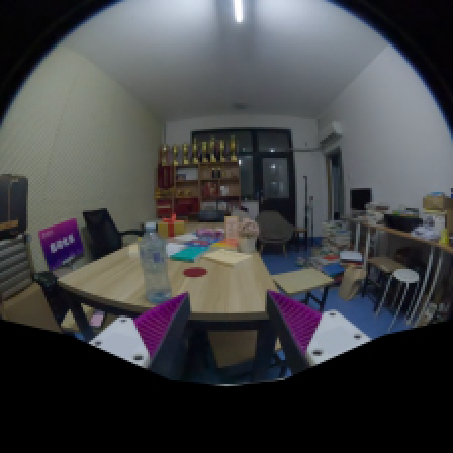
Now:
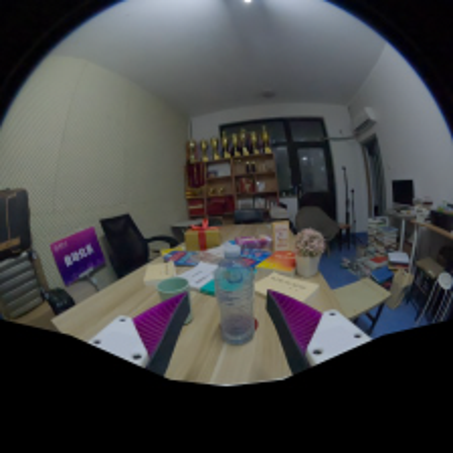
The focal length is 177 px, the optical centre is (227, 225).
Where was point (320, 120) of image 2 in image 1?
[287, 132]
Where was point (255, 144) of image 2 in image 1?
[223, 152]
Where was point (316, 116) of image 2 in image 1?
[284, 128]
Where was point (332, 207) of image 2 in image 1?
[292, 212]
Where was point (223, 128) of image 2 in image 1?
[195, 135]
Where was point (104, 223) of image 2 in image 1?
[85, 215]
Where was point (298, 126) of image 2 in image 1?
[265, 137]
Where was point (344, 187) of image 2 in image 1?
[304, 194]
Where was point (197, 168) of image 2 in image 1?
[167, 171]
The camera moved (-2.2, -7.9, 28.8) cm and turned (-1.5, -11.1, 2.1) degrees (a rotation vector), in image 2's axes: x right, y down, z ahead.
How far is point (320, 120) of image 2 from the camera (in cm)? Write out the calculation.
Same point in image 1: (287, 132)
Lens distortion: too large to triangulate
Depth ≈ 294.8 cm
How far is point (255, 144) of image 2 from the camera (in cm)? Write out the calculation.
Same point in image 1: (223, 152)
Lens distortion: too large to triangulate
Depth ≈ 325.5 cm
